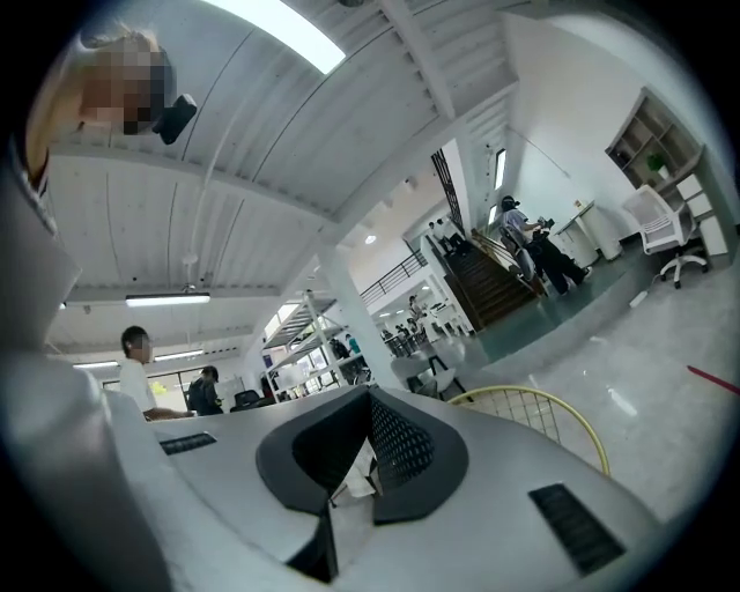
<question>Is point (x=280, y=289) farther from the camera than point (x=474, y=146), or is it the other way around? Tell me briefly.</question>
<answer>The farther one is point (x=280, y=289).</answer>
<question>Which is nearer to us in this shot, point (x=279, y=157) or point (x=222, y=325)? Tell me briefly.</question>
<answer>That would be point (x=279, y=157).</answer>
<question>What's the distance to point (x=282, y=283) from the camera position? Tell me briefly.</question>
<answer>Roughly 3.00 metres.</answer>
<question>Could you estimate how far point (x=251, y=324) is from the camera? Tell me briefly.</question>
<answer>That's 3.94 metres.</answer>
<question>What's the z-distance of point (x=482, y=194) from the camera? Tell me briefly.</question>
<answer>About 3.25 metres from the camera.</answer>
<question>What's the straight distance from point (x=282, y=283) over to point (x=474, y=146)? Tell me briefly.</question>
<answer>They're about 3.91 metres apart.</answer>
